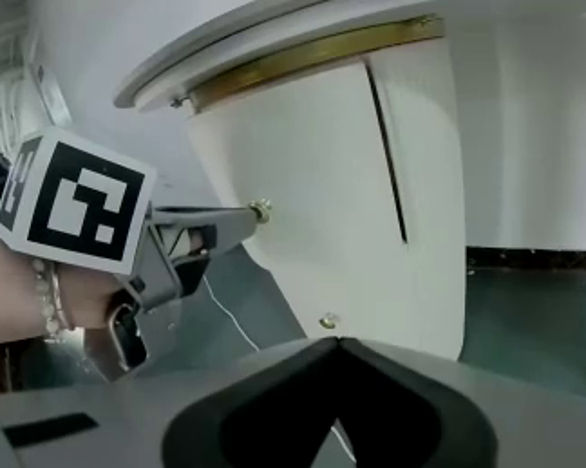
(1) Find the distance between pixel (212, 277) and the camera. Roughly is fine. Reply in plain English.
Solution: Approximately 131 cm.
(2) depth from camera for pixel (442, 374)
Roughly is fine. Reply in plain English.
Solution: About 8 cm.
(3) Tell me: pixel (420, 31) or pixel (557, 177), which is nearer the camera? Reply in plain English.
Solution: It's pixel (420, 31).
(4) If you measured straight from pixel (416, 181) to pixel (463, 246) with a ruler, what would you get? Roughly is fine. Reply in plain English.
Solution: About 21 cm.
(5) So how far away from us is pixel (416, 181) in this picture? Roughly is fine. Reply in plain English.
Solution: Looks like 29 cm.
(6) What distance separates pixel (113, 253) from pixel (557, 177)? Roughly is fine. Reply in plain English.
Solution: ~86 cm
